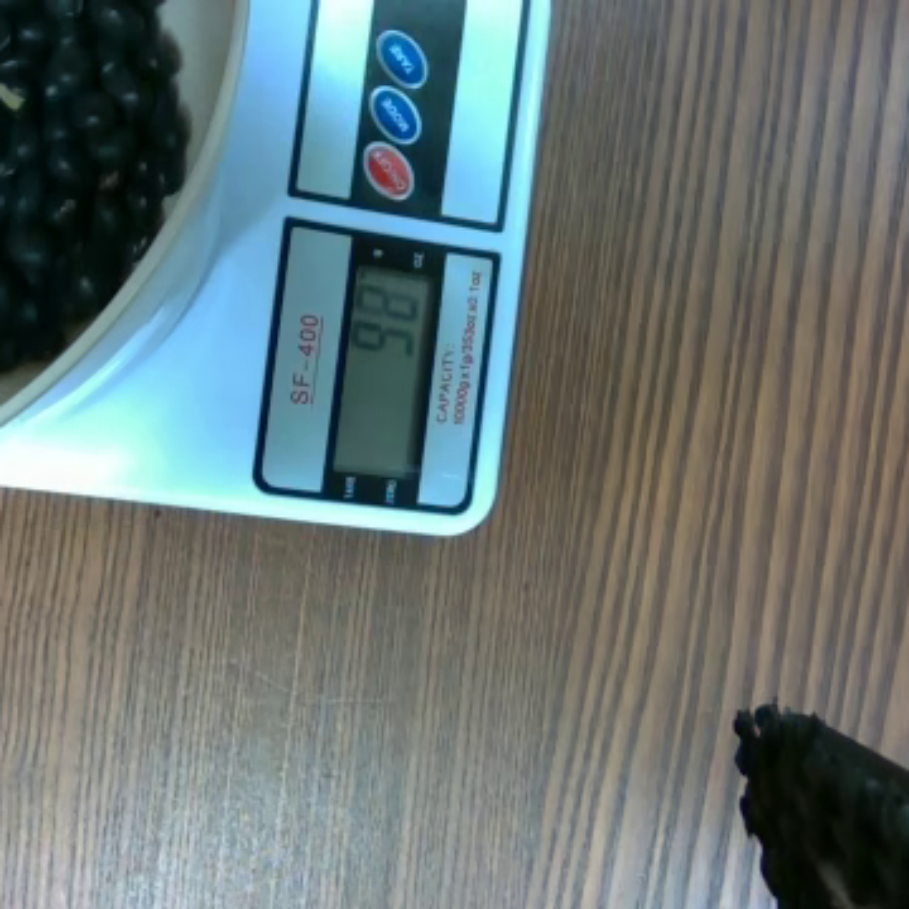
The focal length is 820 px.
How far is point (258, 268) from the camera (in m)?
0.199
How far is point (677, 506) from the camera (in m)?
0.226
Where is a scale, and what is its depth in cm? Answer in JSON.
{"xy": [306, 405], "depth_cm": 20.2}
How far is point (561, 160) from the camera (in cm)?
22.5
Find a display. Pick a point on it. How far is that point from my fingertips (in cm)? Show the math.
Where the fingertips would meet: pixel (375, 747), depth ≈ 9.5 cm
Display: pixel (377, 427), depth ≈ 20.5 cm
Ahead = object depth - fingertip depth = 20.5 - 9.5 = 11.0 cm
Right of the fingertips ≈ -0.1 cm
Down from the fingertips ≈ -4.1 cm
Distance = √(ahead² + right² + down²) = √(11.0² + (-0.1)² + (-4.1)²) = 11.7 cm
